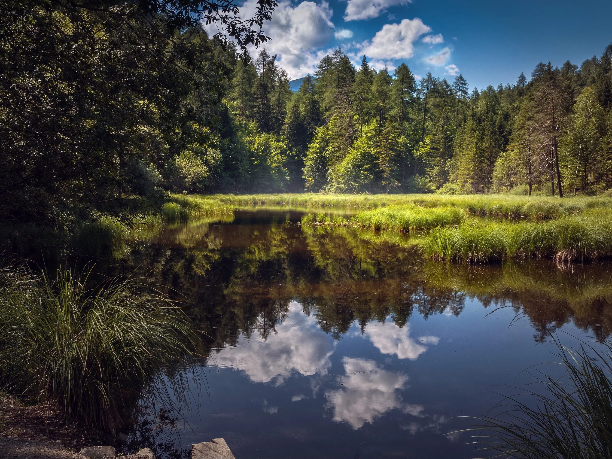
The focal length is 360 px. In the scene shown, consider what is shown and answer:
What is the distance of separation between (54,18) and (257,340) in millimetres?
5829

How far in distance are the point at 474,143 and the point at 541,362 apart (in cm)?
5229

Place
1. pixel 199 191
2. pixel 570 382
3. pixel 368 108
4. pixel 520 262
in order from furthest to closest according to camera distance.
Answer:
pixel 368 108, pixel 199 191, pixel 520 262, pixel 570 382

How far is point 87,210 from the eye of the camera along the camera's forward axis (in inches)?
303

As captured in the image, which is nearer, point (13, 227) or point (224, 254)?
point (13, 227)

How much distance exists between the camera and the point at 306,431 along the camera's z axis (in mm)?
3338

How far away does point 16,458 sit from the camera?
2.09 meters

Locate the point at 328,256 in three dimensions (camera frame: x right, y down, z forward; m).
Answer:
(0.72, 0.88, 11.51)

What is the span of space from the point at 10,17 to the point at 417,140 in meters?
62.0

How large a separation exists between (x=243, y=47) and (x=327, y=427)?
18.0ft

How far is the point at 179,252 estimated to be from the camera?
39.1ft

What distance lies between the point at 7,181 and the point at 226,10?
14.4ft

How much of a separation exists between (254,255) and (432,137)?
178ft

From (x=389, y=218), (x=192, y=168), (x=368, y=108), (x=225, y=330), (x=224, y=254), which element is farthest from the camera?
(x=368, y=108)

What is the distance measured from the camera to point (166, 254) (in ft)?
37.7

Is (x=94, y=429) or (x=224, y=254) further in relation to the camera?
(x=224, y=254)

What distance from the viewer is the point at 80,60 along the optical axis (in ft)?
17.1

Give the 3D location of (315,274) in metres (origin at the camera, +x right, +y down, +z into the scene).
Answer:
(0.26, 1.17, 9.40)

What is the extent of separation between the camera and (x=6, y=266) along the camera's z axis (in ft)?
14.3

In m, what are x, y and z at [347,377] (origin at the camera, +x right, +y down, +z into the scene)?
(0.51, 1.79, 4.33)

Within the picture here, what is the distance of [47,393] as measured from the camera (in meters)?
2.99

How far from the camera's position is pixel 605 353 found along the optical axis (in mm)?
4259

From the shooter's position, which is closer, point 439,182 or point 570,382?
point 570,382
